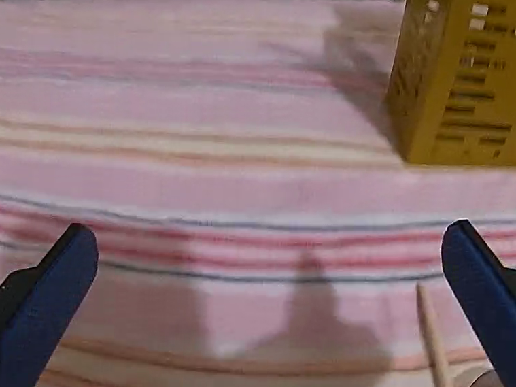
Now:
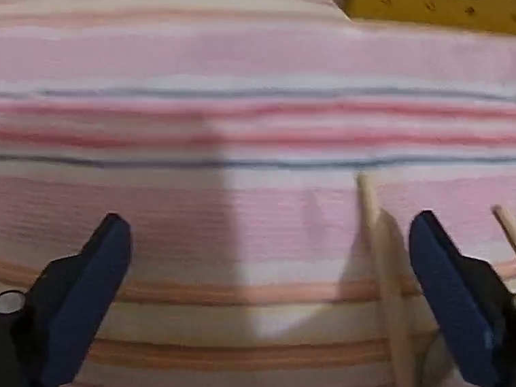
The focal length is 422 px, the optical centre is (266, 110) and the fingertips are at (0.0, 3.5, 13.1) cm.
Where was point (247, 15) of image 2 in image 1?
[330, 164]
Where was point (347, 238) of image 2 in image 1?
[407, 326]
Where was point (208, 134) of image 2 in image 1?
[308, 258]
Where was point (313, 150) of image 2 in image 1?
[386, 268]
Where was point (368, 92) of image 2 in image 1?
[423, 225]
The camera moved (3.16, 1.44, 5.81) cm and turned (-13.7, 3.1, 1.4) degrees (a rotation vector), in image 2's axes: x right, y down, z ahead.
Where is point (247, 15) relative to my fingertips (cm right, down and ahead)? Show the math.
In image 1: (330, 164)
Lens distortion: small
Corrected for the turn = (330, 164) rotated by (13.7, -3.1, -1.4) degrees = (307, 61)
Shift in x = 307 - 247 = 60 px
Pixels from centre = 307 - 266 = 41 px
Depth = (focal length · move right - pixels from centre · move ahead) / shift = (422 · 3.16 - 41 · 5.81) / 60 = (1333.52 - 238.21) / 60 = 1095.31 / 60 = 18.3 cm
Right of the camera = (x - centre x) · depth / focal length = (247 - 266) · 18.3 / 422 = -0.8 cm
Down from the camera = (y - centre y) · depth / focal length = (15 - 110) · 18.3 / 422 = -4.1 cm
From the fingertips = (right, down, depth) - fingertips = (-0.8, -4.1, 18.3) - (0.0, 3.5, 13.1) = (-0.8, -7.6, 5.2) cm
Between the fingers? no
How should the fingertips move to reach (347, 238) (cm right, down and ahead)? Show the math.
In image 1: (407, 326)
Lens distortion: too large to triangulate
Estimated depth ≈ 12.4 cm
Right of the camera ≈ 2.5 cm
Down from the camera ≈ 3.9 cm
From the fingertips = (right, down, depth) - fingertips = (2.5, 3.9, 12.4) - (0.0, 3.5, 13.1) = (2.5, 0.4, -0.7) cm
Between the fingers? maybe
